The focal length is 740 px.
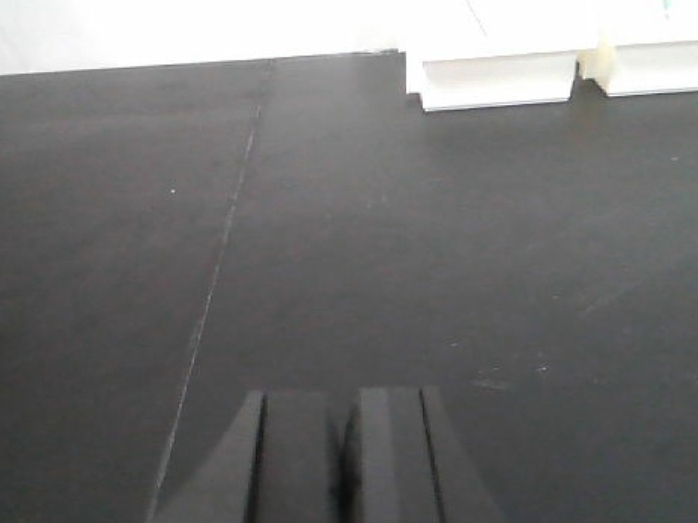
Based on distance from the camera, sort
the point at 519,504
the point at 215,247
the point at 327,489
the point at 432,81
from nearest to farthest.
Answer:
the point at 327,489, the point at 519,504, the point at 215,247, the point at 432,81

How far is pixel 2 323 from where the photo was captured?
1.376 ft

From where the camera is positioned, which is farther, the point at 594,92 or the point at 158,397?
the point at 594,92

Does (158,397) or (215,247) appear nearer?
(158,397)

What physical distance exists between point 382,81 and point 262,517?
68.1cm

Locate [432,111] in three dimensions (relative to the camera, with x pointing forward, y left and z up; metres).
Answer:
(0.655, -0.074, 0.132)

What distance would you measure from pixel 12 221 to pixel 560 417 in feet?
1.31

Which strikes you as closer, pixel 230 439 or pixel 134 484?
pixel 230 439

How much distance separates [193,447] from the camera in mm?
328

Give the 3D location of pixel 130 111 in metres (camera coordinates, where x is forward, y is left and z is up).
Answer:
(0.710, 0.210, 0.144)

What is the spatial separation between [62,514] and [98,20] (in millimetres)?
652

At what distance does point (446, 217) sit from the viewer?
1.606ft

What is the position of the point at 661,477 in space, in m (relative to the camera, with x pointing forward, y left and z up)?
(0.298, -0.123, -0.085)

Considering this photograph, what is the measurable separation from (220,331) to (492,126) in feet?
1.06

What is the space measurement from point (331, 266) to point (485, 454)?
0.17 metres

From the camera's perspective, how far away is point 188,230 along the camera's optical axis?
1.643ft

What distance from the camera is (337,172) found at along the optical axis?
1.849ft

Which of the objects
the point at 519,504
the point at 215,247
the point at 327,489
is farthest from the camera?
the point at 215,247

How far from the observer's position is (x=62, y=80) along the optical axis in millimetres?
811

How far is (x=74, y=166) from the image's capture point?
0.61 metres

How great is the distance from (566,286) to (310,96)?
380mm

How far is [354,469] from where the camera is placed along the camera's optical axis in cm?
9.5

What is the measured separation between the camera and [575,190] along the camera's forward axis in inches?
20.10
